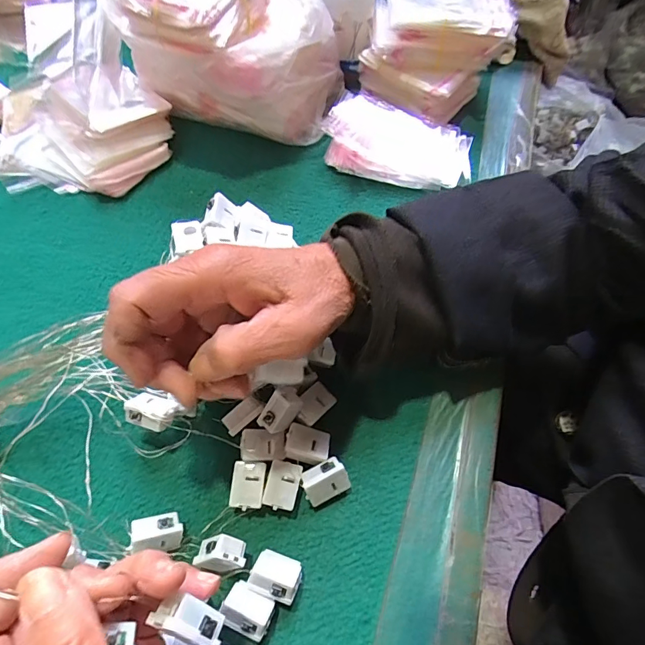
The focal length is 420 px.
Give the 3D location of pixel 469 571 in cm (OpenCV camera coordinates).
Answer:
(8.7, 14.7, 23.6)

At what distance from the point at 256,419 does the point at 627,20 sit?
1504mm

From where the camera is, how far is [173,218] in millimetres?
372

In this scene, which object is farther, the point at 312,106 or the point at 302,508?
the point at 312,106

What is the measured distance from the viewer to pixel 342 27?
0.427 metres

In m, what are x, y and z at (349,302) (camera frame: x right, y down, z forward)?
(0.014, -0.010, 0.221)

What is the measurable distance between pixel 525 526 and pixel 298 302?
791 mm

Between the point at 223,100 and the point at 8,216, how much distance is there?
8.15 inches

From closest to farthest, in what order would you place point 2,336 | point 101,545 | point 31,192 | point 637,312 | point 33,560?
point 33,560
point 101,545
point 637,312
point 2,336
point 31,192

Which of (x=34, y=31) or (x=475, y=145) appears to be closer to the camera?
(x=475, y=145)

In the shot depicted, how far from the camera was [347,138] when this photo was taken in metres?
0.384

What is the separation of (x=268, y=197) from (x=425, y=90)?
181 millimetres

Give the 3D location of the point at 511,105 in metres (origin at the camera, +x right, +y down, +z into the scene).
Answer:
(0.203, -0.232, 0.464)

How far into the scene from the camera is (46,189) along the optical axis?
38.2 cm

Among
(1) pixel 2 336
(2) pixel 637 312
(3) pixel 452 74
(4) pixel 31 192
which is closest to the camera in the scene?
(2) pixel 637 312

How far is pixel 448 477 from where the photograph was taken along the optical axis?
262 mm

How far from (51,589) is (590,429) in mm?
311

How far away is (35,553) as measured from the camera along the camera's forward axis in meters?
0.156

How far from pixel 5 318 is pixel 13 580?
0.757 feet

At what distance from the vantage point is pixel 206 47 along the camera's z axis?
12.81 inches

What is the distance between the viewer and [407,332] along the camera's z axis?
0.250 meters

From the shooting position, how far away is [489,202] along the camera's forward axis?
0.279 m

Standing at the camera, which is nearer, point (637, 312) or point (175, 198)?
point (637, 312)
